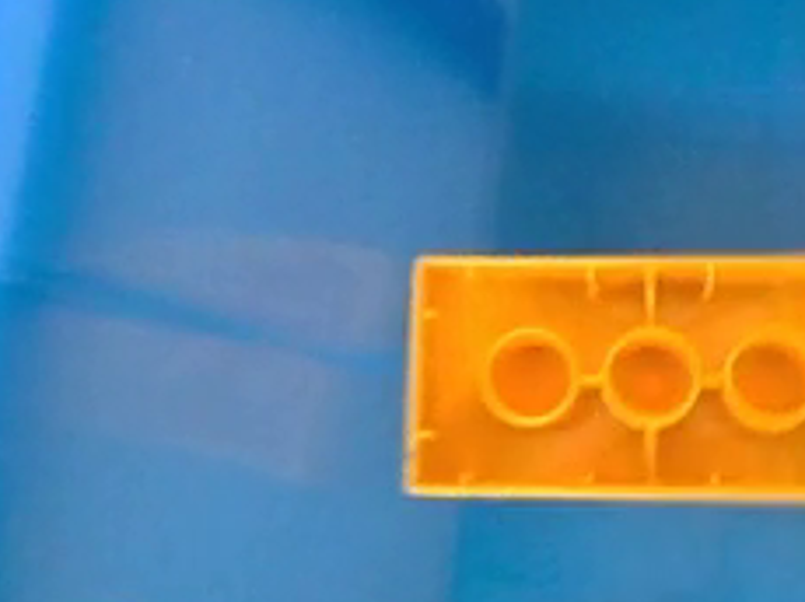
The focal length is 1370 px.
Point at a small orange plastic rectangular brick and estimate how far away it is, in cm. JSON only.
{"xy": [729, 379], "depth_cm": 16.9}
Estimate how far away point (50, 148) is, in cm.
11.8
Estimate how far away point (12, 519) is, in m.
0.115
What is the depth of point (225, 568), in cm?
14.7
